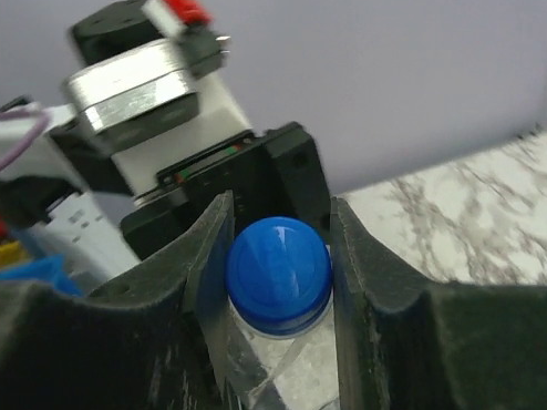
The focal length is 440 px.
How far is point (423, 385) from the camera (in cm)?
2.9
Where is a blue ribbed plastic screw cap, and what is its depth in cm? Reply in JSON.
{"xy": [278, 264], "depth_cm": 10.6}
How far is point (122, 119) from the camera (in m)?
0.151
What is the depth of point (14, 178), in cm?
44.5
